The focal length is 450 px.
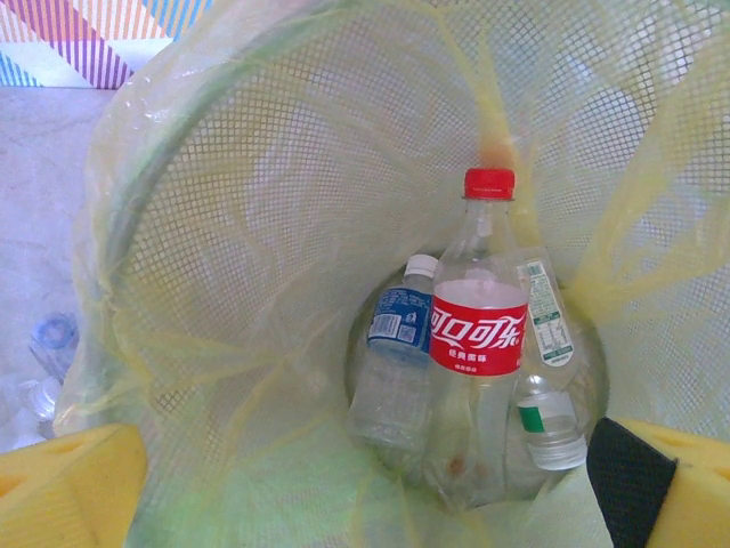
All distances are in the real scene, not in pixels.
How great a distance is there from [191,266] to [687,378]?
9.95 inches

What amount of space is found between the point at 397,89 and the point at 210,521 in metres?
0.203

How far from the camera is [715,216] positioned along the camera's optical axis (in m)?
0.195

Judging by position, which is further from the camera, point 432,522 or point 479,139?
point 432,522

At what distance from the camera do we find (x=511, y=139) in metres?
0.251

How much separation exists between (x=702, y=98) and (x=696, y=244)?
0.232 ft

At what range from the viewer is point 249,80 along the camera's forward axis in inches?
6.96

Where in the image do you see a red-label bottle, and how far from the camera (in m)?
[479,344], 0.277 m

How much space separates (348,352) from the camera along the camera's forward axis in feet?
1.280

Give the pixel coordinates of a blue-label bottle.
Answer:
[394,365]

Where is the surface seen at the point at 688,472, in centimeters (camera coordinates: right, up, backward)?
(5.0, -3.0, -6.7)

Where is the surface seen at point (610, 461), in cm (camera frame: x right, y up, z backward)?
(4.8, -3.6, -8.5)

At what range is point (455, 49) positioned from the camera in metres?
0.201

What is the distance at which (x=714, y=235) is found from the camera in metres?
0.199

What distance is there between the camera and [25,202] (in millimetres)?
568

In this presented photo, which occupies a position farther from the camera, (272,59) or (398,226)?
(398,226)

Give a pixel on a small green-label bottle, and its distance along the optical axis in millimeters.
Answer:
(548,412), 330 millimeters

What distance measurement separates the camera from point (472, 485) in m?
0.343

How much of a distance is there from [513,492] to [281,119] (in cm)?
31.8

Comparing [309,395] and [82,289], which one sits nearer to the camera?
[82,289]
